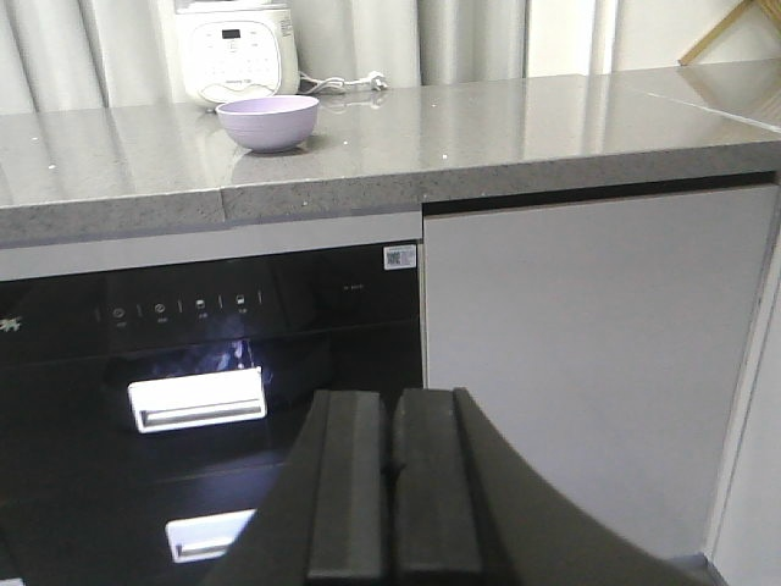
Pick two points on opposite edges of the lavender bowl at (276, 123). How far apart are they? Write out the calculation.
Real span ≈ 11.6 cm
Edge pixels: (221, 123), (314, 123)
Span in the image = 314 − 221 = 93 px
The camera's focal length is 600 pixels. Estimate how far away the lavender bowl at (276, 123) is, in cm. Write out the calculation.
Distance = focal length × real span ÷ span in the image = 600 × 11.6 ÷ 93 = 74.8 cm
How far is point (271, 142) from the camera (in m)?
0.77
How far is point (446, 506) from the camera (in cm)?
8.1
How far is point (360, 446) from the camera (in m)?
0.09
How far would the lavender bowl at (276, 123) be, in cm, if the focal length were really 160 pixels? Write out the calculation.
Distance = focal length × real span ÷ span in the image = 160 × 11.6 ÷ 93 = 20.0 cm
